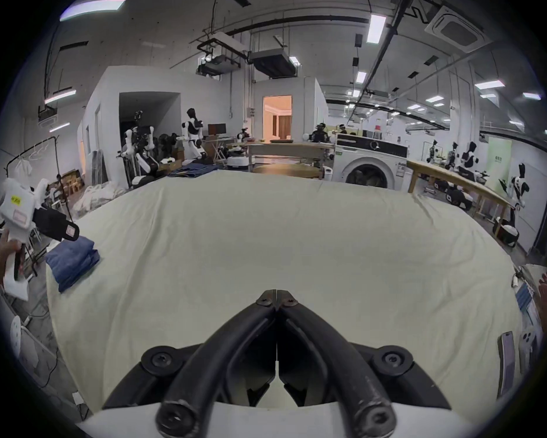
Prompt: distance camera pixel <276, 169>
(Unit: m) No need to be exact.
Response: Its depth is about 1.8 metres.

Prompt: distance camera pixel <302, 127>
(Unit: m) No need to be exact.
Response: Its depth is about 5.4 metres.

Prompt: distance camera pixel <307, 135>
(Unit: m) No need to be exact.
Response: Its depth is about 2.4 metres.

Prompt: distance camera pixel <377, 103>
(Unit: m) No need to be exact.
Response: Its depth is about 5.4 metres.

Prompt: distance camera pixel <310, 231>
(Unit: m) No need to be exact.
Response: Its depth is about 0.4 metres.

